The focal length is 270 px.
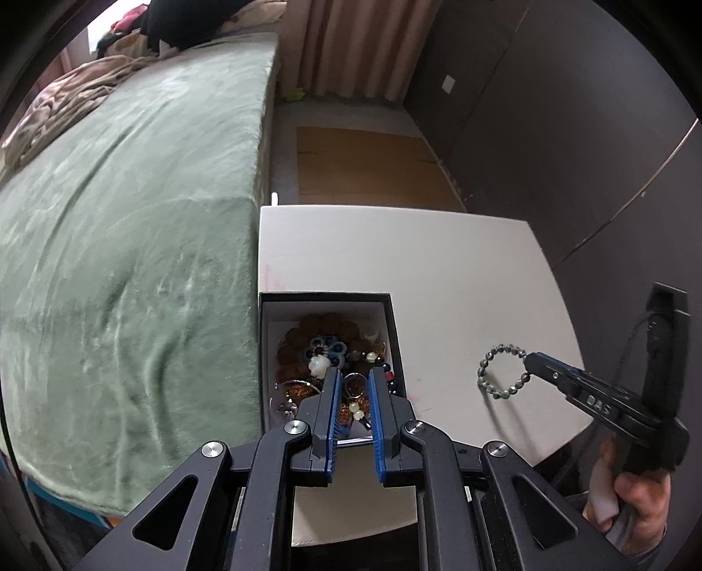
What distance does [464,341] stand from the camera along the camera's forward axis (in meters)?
0.280

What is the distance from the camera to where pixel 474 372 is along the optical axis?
26.7 centimetres

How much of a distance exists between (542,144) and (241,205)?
88.6cm

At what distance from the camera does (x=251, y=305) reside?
0.252 m

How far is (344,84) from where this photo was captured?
1137 millimetres

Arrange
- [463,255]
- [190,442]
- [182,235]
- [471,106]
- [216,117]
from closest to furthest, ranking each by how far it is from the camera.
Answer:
[190,442] → [182,235] → [463,255] → [216,117] → [471,106]

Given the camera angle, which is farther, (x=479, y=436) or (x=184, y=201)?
(x=184, y=201)

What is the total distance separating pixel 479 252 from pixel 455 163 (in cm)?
96.2

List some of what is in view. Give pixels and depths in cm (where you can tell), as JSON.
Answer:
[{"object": "green bed", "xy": [132, 220], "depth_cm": 25.5}, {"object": "beaded bracelet", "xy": [500, 369]}, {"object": "small ring", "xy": [353, 380]}]

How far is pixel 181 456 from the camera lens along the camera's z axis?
176 millimetres

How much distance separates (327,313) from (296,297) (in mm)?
38

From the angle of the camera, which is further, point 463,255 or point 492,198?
point 492,198

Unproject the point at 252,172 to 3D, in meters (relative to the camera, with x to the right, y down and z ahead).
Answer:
(-0.146, -0.193, 0.340)

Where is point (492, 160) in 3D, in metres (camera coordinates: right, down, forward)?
(0.536, -0.555, 0.833)

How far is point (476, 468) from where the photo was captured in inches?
2.46

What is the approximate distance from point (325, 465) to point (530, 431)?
0.994 ft

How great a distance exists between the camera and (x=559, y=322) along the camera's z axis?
1.051 ft

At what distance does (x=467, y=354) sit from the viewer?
0.902 feet
